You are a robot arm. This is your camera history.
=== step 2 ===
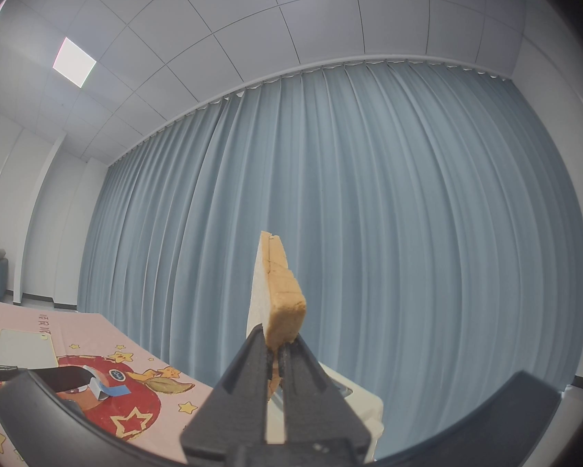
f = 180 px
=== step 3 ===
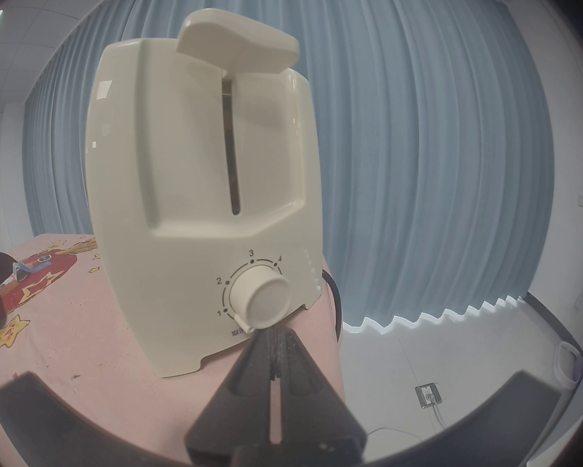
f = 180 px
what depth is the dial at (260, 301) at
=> 0.075 m
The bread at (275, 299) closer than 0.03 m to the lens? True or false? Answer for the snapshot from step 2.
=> False
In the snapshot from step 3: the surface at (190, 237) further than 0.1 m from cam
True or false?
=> False
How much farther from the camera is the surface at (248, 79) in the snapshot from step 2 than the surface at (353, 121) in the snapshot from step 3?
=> 0.777 m
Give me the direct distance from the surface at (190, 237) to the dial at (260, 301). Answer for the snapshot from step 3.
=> 0.040 m
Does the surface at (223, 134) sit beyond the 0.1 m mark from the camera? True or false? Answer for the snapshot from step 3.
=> False
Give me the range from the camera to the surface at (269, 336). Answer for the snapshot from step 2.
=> 0.064 m
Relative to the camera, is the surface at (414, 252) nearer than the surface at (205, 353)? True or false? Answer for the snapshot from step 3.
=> False
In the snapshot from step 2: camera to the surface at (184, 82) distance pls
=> 1.319 m
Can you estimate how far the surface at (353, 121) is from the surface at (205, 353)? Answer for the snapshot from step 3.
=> 0.833 m
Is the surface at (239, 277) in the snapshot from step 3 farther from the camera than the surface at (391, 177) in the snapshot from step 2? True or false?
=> False
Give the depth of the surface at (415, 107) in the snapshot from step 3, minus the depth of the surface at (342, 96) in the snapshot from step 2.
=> -0.487 m
